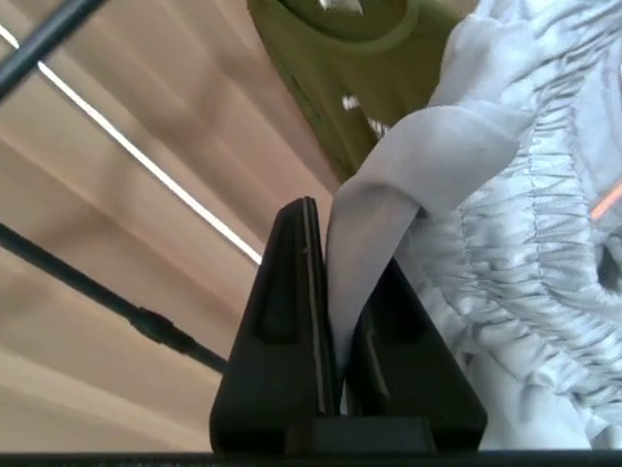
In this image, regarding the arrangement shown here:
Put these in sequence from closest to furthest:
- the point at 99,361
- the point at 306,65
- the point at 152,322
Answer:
1. the point at 152,322
2. the point at 306,65
3. the point at 99,361

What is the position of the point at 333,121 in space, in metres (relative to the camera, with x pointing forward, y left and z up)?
(0.717, -0.037, 0.190)

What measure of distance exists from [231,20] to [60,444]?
34.43 inches

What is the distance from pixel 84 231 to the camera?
26.93 inches

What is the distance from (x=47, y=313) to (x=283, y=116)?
0.55m

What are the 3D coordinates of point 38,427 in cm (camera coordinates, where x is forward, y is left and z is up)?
(78.5, 53.2, -37.8)

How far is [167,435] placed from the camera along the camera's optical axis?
100.1 cm

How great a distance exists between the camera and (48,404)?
0.79 metres

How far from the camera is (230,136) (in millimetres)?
766

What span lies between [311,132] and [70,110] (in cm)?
43.2

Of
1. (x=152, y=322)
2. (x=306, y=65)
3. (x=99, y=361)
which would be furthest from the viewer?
(x=99, y=361)

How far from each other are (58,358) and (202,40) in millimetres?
616

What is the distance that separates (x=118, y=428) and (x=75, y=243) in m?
0.49

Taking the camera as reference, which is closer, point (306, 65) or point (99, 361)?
point (306, 65)

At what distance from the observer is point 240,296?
0.93m

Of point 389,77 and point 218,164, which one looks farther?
point 218,164

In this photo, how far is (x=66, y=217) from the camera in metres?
0.66

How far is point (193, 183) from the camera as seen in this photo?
2.443 feet

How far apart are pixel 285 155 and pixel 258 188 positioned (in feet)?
0.28

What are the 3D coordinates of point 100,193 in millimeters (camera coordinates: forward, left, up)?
(678, 349, 66)

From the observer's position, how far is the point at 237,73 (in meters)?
0.72

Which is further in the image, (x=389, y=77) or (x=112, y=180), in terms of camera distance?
(x=112, y=180)

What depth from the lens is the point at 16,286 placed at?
2.184ft
